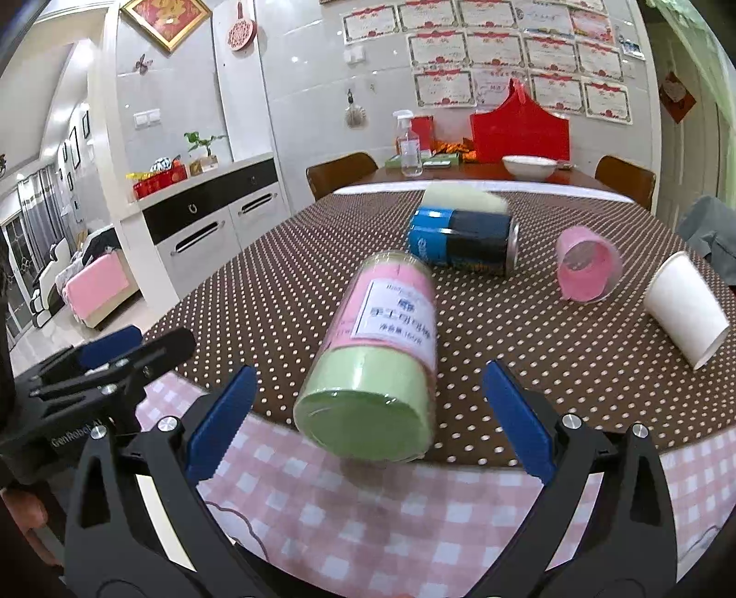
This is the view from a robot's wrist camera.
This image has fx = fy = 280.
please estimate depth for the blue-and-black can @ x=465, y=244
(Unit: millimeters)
268 mm
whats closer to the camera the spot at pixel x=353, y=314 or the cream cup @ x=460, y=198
the spot at pixel x=353, y=314
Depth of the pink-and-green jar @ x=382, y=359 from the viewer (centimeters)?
12.3 cm
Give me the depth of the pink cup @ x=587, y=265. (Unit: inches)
8.6 in
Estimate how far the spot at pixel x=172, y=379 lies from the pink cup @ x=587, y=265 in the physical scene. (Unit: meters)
0.414 m
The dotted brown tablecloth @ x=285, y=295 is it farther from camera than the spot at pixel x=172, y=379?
yes
